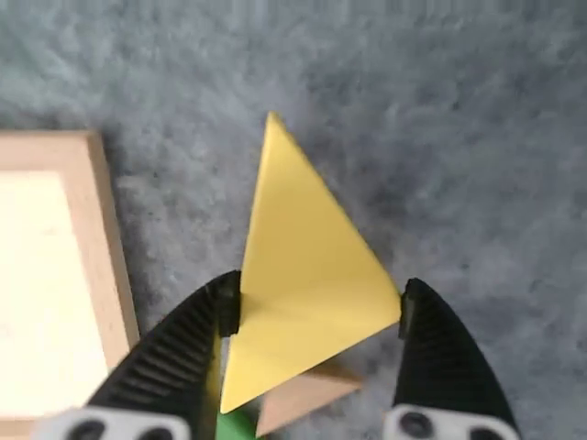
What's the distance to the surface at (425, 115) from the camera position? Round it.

12 centimeters

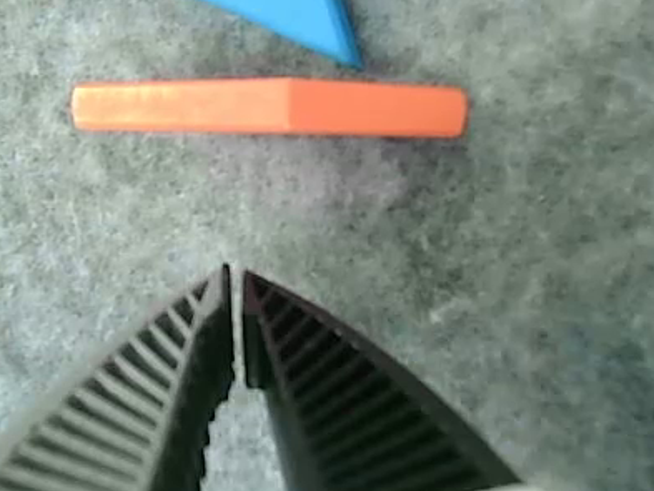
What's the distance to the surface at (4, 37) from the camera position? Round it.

20 centimeters

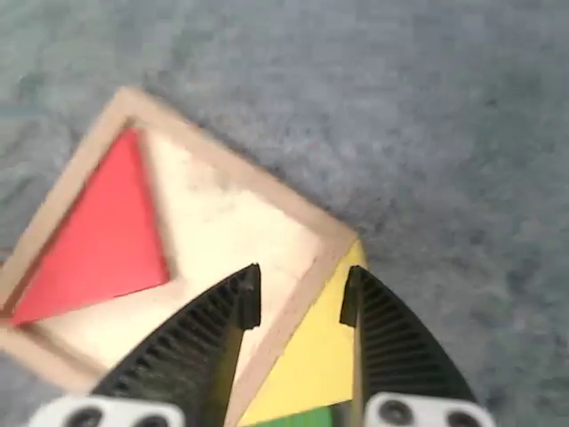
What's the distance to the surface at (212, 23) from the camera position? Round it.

19 centimeters

